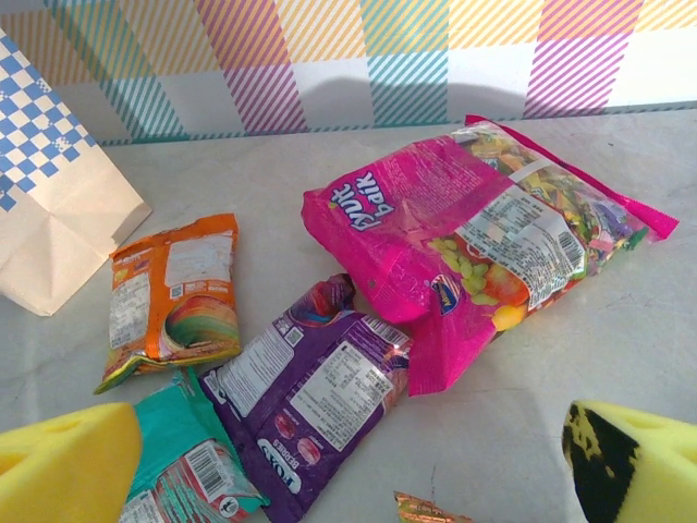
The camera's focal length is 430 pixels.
Input: If you scatter-plot the objects' pixel coordinates on matplotlib's default y-up axes without inverting them, which of the orange packet at 175,300 or the purple packet at 310,398 is plotted lower?
A. the orange packet B. the purple packet
Output: A
Input: From the camera's view, does putting your hand on the right side of the orange packet at 175,300 and pushing move the orange packet at 175,300 toward the purple packet at 310,398?
A. no B. yes
Output: A
Input: If this photo were placed immediately to the right of another photo, would the orange packet at 175,300 be closer to the join than to this photo's outer edge?
A. yes B. no
Output: A
Input: If a robot that mixes up left and right were told to grab the one on the left in this view, which of the purple packet at 310,398 or the pink packet at 457,251 would it grab?
A. the pink packet B. the purple packet
Output: A
